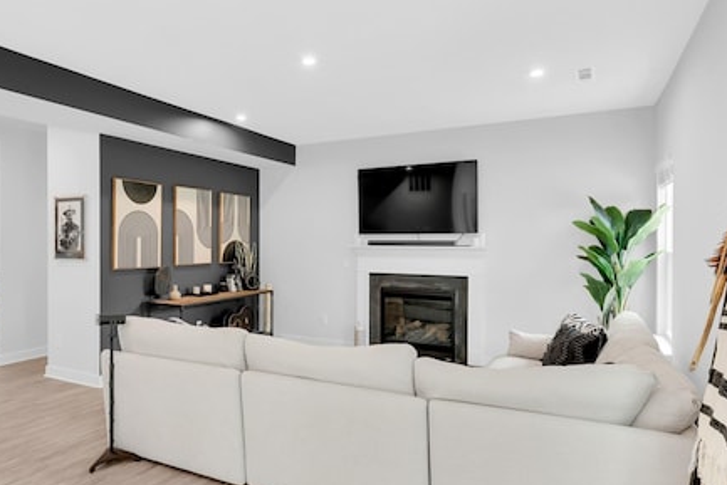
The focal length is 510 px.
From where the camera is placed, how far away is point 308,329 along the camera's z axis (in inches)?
260

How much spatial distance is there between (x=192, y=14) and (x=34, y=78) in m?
1.38

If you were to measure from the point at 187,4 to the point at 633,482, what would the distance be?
9.58 ft

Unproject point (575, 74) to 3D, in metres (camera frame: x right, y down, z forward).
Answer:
(1.55, -1.26, 4.01)

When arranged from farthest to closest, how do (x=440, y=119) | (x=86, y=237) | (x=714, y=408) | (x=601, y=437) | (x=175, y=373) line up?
(x=440, y=119), (x=86, y=237), (x=175, y=373), (x=601, y=437), (x=714, y=408)

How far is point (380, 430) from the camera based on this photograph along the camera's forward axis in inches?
93.6

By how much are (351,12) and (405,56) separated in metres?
0.78

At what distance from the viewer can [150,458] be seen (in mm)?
2987

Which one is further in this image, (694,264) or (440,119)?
(440,119)

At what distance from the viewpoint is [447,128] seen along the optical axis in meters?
5.81

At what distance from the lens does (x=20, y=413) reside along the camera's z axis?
3735 millimetres

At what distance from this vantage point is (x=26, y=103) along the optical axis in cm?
327

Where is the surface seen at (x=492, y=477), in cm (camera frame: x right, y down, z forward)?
(53, 98, 223)

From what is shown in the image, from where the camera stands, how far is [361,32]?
9.96 feet

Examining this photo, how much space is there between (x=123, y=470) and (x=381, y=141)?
4465mm

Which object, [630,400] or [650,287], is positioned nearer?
[630,400]

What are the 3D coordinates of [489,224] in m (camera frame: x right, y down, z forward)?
(1.32, -0.20, 5.67)

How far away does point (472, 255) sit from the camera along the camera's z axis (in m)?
5.67

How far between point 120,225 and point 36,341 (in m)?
2.12

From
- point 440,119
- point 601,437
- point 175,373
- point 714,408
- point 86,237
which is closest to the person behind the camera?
point 714,408

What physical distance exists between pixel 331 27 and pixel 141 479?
284 cm

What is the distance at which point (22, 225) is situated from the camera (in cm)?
530

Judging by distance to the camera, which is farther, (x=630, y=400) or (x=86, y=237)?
(x=86, y=237)
